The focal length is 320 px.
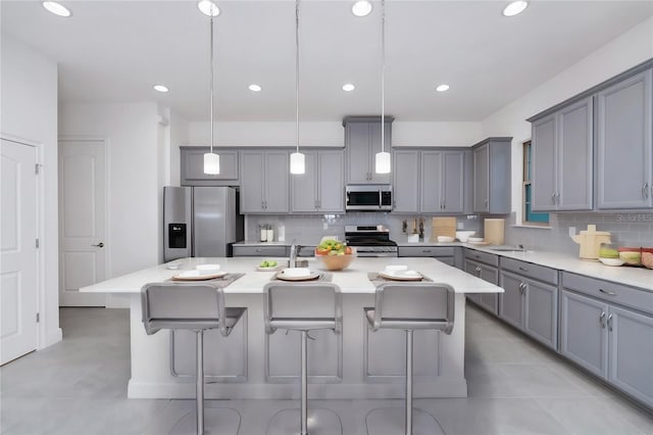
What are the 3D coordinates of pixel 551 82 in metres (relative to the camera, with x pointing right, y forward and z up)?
(2.59, 3.65, 1.56)

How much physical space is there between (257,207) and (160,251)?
149 cm

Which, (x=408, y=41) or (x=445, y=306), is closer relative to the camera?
(x=445, y=306)

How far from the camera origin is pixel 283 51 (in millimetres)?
3027

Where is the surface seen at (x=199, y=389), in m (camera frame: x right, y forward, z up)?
(-0.73, 1.83, -0.99)

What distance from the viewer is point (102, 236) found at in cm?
445

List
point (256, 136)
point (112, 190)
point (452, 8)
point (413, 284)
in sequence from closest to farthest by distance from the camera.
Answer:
1. point (413, 284)
2. point (452, 8)
3. point (112, 190)
4. point (256, 136)

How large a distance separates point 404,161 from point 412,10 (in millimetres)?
2699

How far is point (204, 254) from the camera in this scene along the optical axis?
178 inches

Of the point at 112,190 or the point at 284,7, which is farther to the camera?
the point at 112,190

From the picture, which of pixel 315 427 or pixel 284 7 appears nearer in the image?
pixel 315 427

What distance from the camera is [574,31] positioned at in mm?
2695

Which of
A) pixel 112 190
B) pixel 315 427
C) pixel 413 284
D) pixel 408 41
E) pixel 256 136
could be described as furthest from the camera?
pixel 256 136

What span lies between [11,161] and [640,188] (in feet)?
16.9

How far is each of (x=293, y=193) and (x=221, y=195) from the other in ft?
3.49

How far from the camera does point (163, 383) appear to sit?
2270 mm

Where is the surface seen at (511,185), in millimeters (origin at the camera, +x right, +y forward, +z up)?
(2591, 4430, 450)

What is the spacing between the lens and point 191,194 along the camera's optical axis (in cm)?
452

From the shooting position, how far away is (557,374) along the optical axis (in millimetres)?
2621

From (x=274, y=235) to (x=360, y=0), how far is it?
3671mm

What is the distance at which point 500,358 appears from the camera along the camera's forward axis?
2.91 meters

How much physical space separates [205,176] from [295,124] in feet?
5.47

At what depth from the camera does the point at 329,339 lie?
2.24 m
